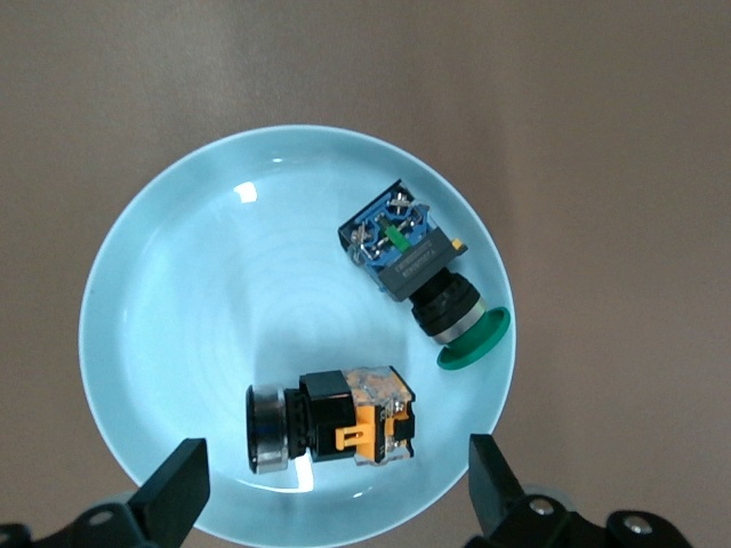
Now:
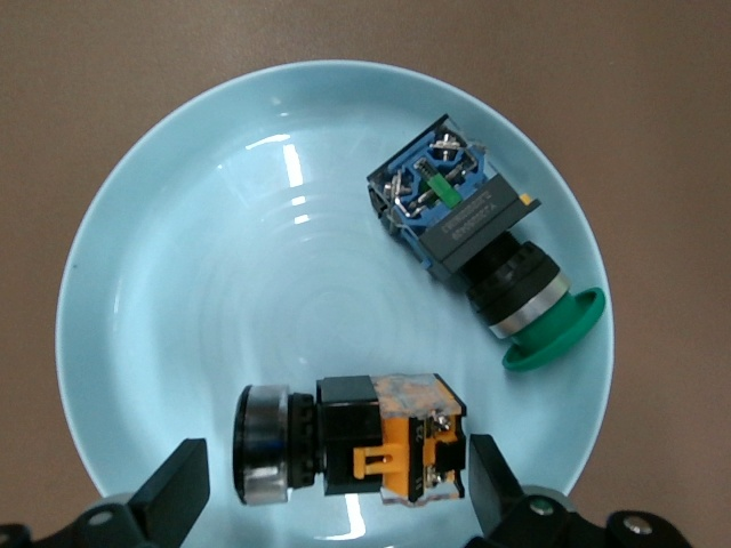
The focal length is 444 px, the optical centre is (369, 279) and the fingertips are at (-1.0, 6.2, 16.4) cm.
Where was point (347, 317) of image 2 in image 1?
[319, 325]
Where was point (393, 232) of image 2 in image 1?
[356, 262]
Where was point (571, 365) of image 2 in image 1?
[486, 362]
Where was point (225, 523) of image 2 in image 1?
[223, 486]
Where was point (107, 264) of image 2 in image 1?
[118, 285]
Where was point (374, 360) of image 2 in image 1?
[341, 356]
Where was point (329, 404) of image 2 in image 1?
[315, 398]
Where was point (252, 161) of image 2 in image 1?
[238, 199]
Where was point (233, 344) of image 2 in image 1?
[226, 347]
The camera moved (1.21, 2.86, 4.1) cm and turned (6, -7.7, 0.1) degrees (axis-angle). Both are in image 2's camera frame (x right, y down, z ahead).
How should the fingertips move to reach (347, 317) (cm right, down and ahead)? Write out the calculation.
Same point in image 1: (319, 325)
Lens distortion: small
Corrected for the turn = (319, 325) rotated by (-6, 7.7, -0.1) degrees = (379, 372)
Shift in y = 372 − 317 = 55 px
Pixels from centre = 372 − 279 = 93 px
Depth = (focal length × move down − pixels from centre × move ahead) / shift = (444 × 2.86 − 93 × 4.1) / 55 = (1269.84 − 381.3) / 55 = 888.54 / 55 = 16.2 cm
Right of the camera = (x − centre x) × depth / focal length = (347 − 369) × 16.2 / 444 = -0.8 cm
Down from the camera = (y − centre y) × depth / focal length = (317 − 279) × 16.2 / 444 = 1.4 cm
Offset = (right, down, depth) − fingertips = (-0.8, 1.4, 16.2) − (-1.0, 6.2, 16.4) = (0.2, -4.8, -0.2) cm
Between the fingers? no
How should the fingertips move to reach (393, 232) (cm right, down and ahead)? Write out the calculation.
Same point in image 1: (356, 262)
Lens distortion: small
Corrected for the turn = (356, 262) rotated by (-6, 7.7, -0.1) degrees = (416, 309)
Shift in y = 309 − 232 = 77 px
Pixels from centre = 309 − 279 = 30 px
Depth = (focal length × move down − pixels from centre × move ahead) / shift = (444 × 2.86 − 30 × 4.1) / 77 = (1269.84 − 123) / 77 = 1146.84 / 77 = 14.9 cm
Right of the camera = (x − centre x) × depth / focal length = (393 − 369) × 14.9 / 444 = 0.8 cm
Down from the camera = (y − centre y) × depth / focal length = (232 − 279) × 14.9 / 444 = -1.6 cm
Offset = (right, down, depth) − fingertips = (0.8, -1.6, 14.9) − (-1.0, 6.2, 16.4) = (1.8, -7.8, -1.5) cm
Between the fingers? no
